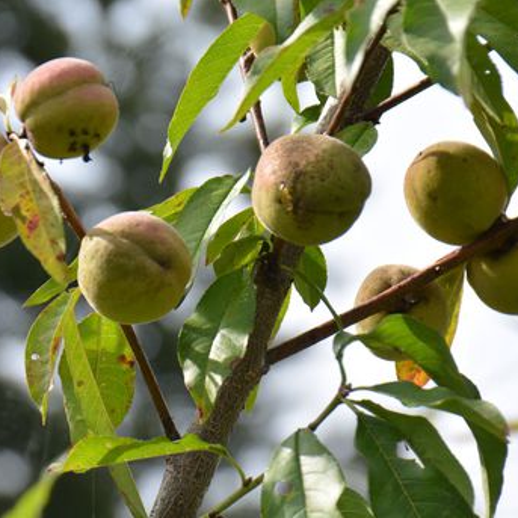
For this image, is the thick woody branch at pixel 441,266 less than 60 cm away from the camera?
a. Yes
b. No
b.

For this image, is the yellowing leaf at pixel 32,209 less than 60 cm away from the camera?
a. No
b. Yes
a.

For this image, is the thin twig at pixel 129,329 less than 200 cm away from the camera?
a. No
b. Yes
b.

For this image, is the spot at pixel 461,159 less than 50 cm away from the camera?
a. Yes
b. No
b.

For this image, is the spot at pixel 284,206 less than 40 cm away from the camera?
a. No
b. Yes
a.

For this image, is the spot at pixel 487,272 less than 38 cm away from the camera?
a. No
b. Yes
a.

